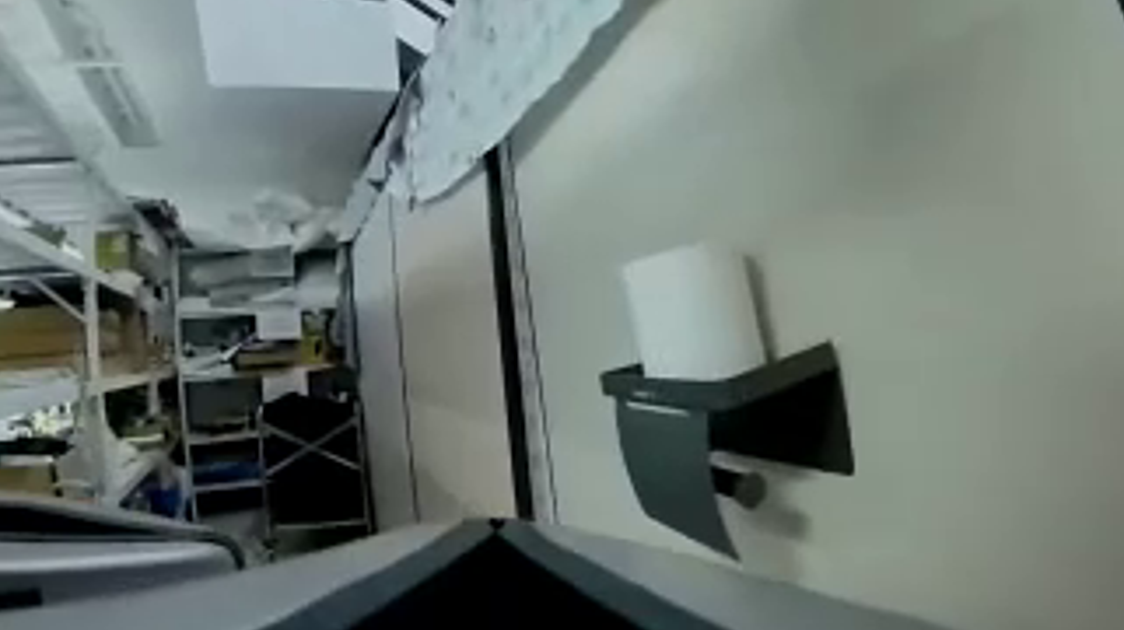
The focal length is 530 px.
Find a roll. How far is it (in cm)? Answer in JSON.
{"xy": [695, 313], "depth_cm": 36.7}
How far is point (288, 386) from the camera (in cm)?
319.9
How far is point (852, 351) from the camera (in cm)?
31.5
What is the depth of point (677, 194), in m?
0.500
